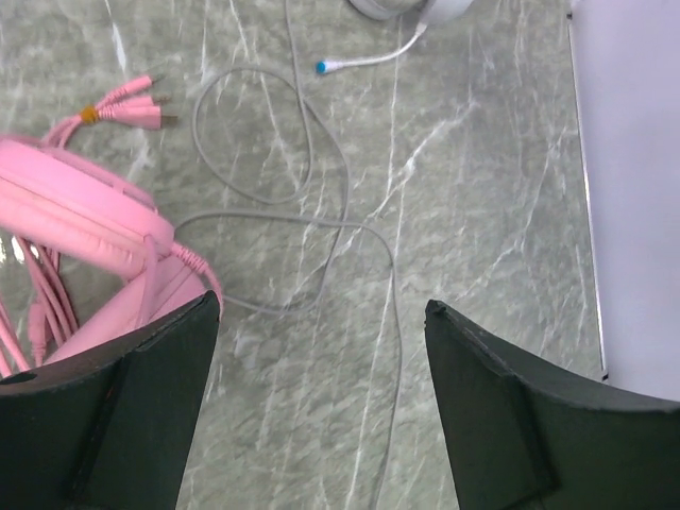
To help a person at the camera spot the pink headphones seen at (65, 206), should I tell them it's left or right of the earcup seen at (177, 286)?
A) right B) left
Answer:
B
If the wrist camera were rolled a half turn about its viewing axis before the shot, which side of the earcup seen at (177, 286) would the pink headphones seen at (65, 206) appear on, right or left?
A) right B) left
Answer:
A
